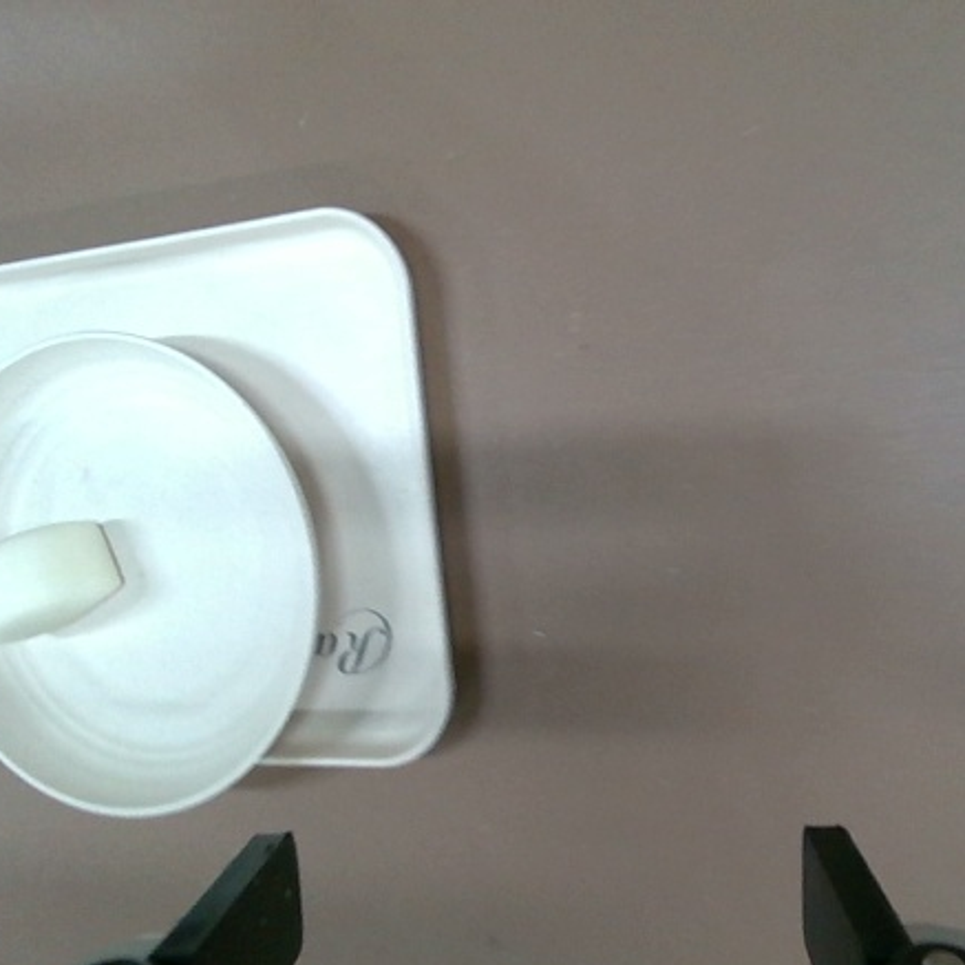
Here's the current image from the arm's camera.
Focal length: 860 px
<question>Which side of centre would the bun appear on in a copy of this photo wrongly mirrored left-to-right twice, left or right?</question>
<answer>Left.</answer>
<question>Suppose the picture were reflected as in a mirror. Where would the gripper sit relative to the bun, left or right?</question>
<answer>Left.</answer>
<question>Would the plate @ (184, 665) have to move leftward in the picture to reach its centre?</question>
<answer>No.</answer>
